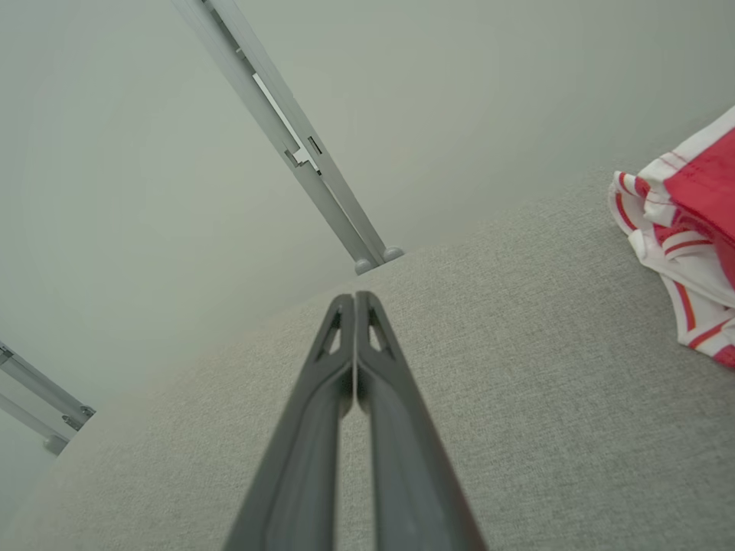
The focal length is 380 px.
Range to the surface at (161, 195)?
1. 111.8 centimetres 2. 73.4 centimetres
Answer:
2
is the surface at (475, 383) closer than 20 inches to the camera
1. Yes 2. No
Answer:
1
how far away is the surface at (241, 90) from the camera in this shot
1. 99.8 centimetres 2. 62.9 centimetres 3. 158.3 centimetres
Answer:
2
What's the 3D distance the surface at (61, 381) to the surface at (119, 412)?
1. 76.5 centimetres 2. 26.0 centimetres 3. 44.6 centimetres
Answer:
1
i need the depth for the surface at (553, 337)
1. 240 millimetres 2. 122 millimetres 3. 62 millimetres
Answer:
1
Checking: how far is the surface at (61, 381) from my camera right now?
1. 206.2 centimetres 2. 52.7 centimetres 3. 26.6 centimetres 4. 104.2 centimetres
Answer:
4
